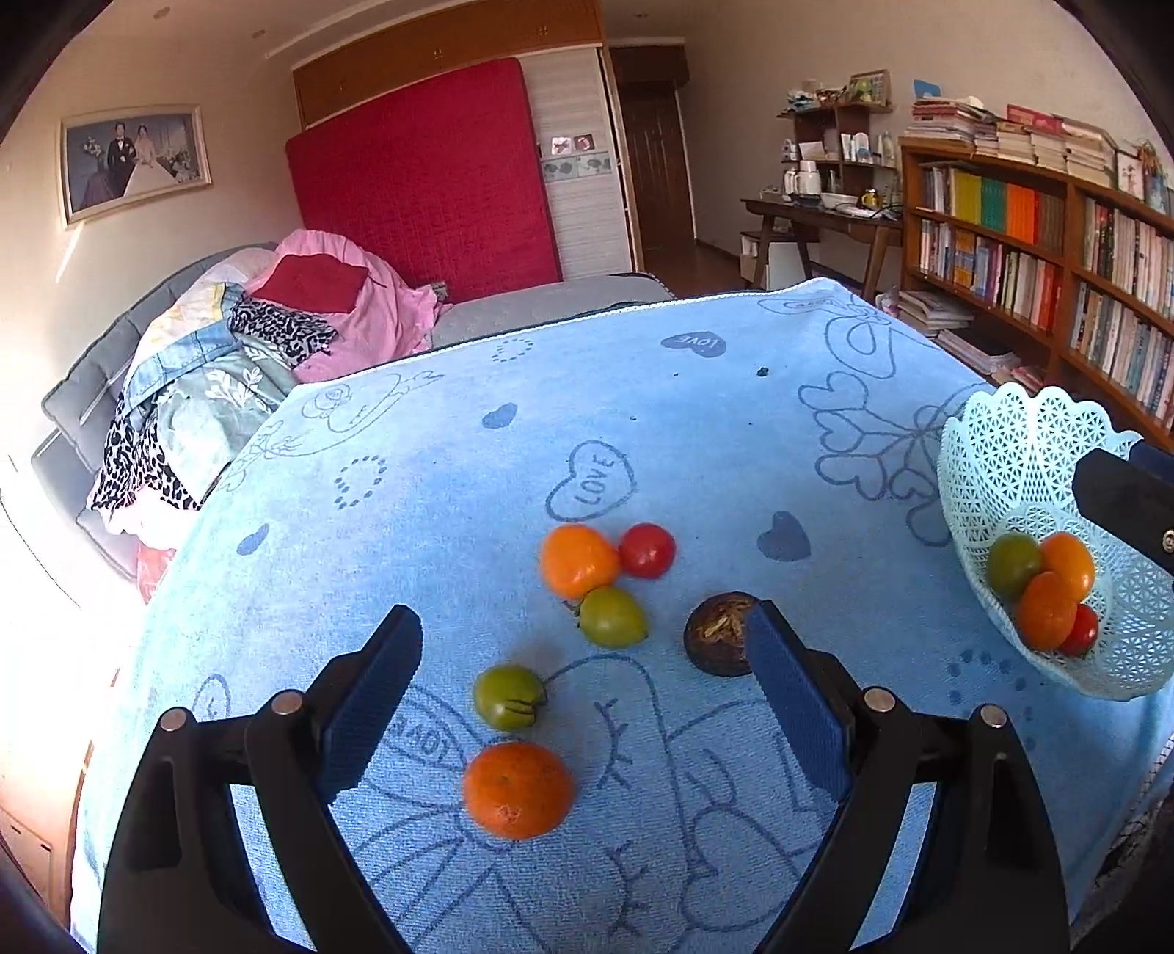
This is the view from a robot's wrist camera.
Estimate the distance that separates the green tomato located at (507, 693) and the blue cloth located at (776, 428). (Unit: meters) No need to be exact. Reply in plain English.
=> Between the green tomato located at (507, 693) and the blue cloth located at (776, 428), the distance is 0.26 meters.
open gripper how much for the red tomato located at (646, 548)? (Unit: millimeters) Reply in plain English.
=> A grasp on the red tomato located at (646, 548) requires a jaw opening of about 28 millimeters.
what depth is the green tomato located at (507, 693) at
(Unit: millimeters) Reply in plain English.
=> Measured from the camera, the green tomato located at (507, 693) is 162 millimeters away.
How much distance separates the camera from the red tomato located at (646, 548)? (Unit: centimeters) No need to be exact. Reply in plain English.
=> Seen from the camera, the red tomato located at (646, 548) lies at a depth of 22 centimeters.
